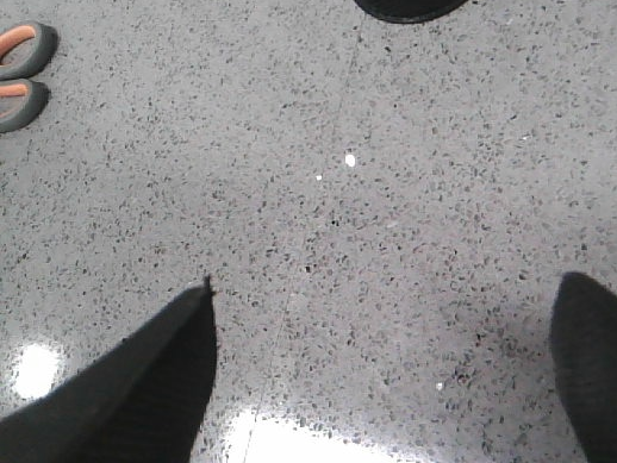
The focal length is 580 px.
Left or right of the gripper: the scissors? left
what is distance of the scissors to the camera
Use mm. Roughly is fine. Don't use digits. three hundred sixty-six millimetres
